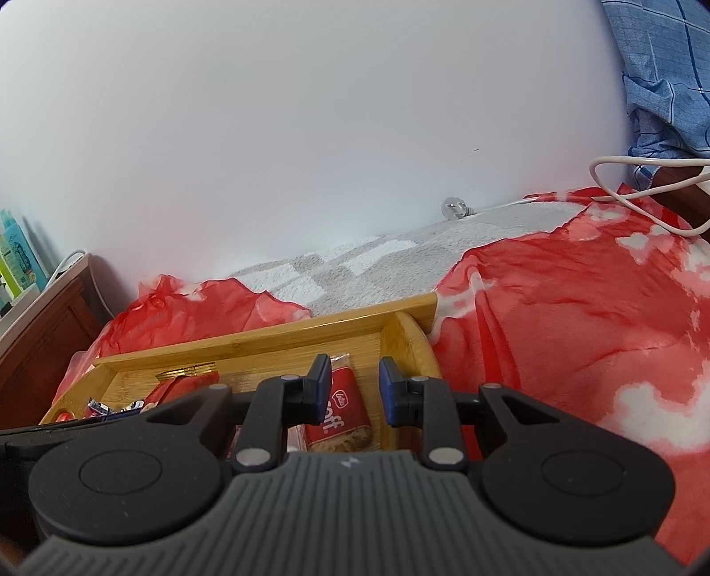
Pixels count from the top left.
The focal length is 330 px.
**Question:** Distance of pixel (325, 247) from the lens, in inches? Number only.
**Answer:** 19.1

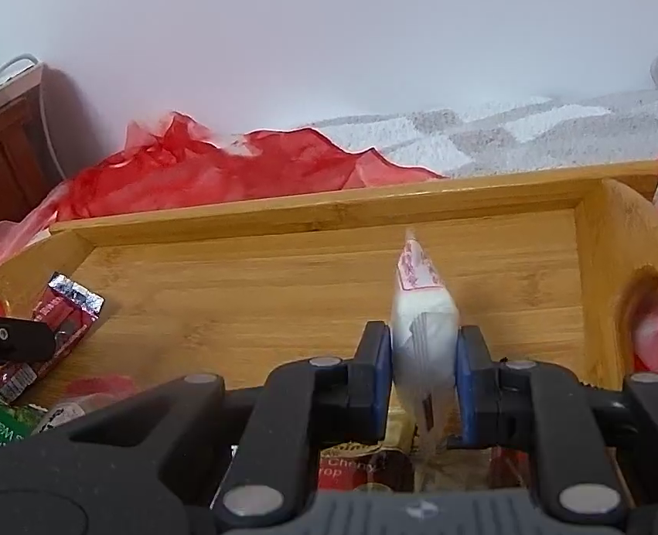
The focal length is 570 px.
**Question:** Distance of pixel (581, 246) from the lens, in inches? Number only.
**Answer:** 8.8

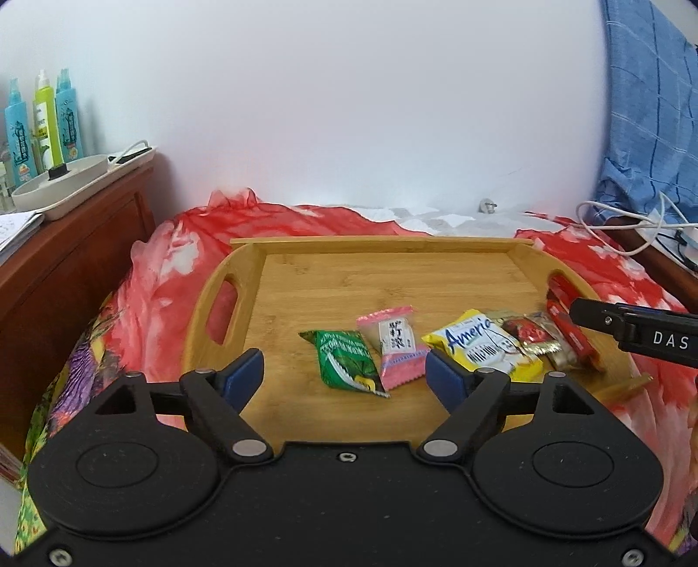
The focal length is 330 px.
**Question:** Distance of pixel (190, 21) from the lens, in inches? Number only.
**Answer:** 15.3

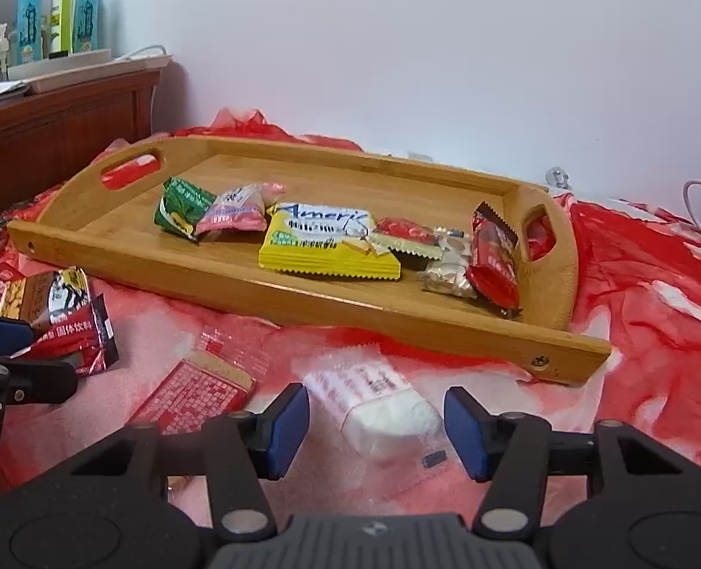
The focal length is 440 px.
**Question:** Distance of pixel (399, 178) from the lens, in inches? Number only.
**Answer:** 16.4

